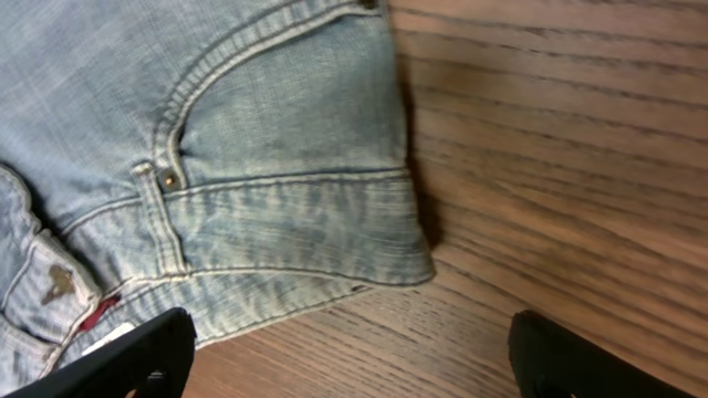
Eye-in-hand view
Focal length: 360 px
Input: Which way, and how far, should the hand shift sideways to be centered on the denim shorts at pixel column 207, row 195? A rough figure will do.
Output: It comes to 0.06 m to the left.
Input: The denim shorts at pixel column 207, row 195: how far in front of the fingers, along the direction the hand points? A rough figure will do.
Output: 0.06 m forward.
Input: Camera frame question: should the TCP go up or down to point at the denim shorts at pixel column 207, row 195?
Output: That's a move up.
